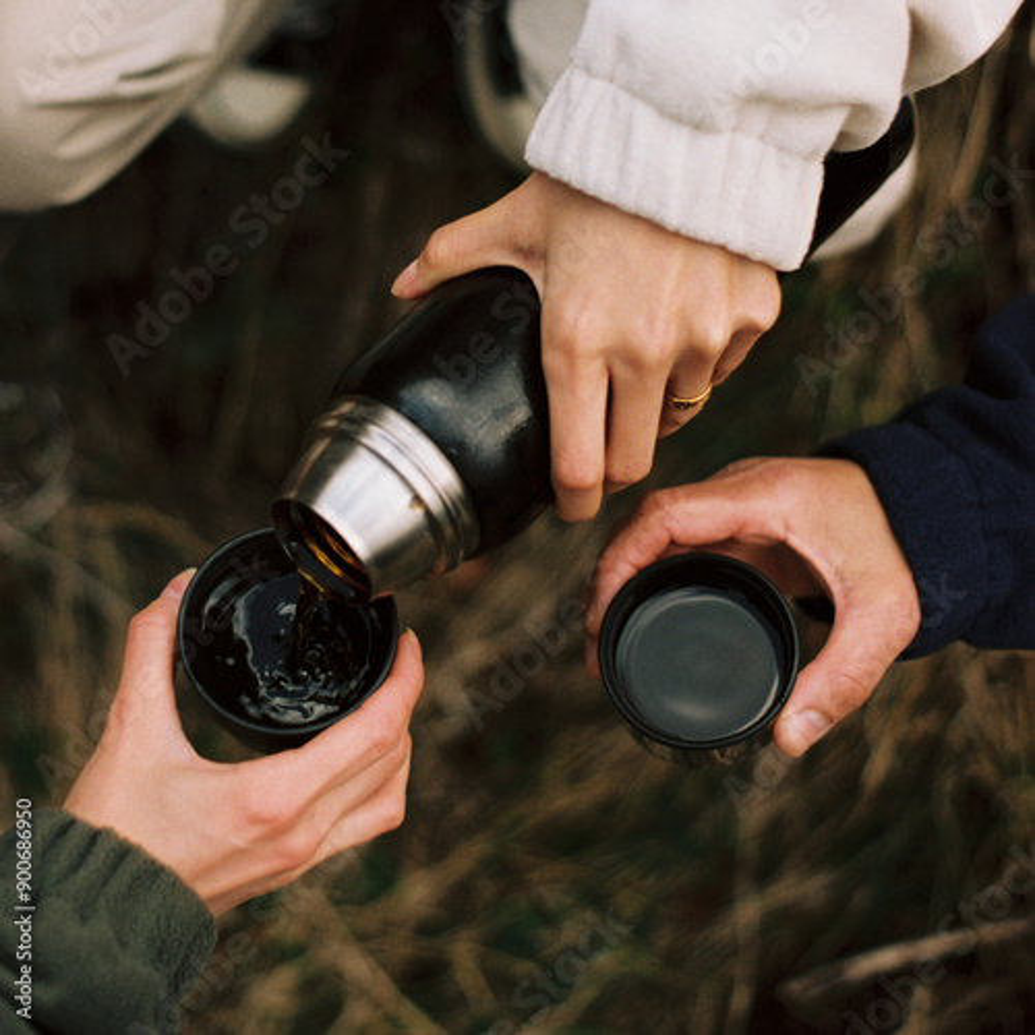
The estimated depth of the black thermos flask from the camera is 0.524 meters.
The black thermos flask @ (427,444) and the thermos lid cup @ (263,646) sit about 0.115 meters from each other.
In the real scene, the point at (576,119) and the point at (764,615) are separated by 0.203 meters, point to point.
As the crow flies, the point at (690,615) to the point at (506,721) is 0.220 meters.
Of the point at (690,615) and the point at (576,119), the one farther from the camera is the point at (690,615).
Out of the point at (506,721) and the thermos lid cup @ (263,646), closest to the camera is the thermos lid cup @ (263,646).
